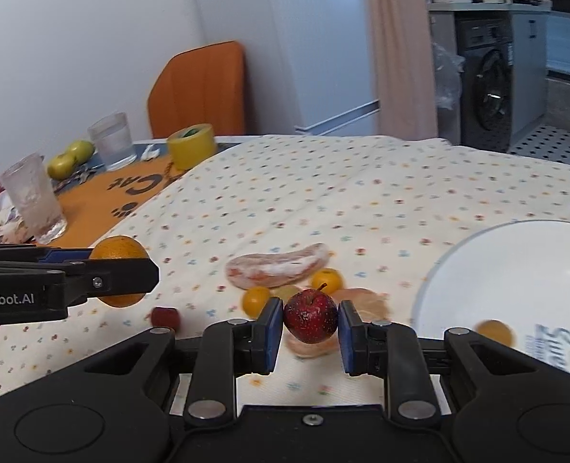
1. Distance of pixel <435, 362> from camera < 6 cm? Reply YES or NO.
NO
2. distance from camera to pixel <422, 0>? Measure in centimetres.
about 95.8 cm
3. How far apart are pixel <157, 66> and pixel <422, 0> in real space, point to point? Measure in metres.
about 0.986 m
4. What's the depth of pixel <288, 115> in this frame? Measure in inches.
about 40.7 in
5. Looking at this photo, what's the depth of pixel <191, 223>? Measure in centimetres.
about 40.3 cm
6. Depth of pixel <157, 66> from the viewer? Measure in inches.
about 46.9 in
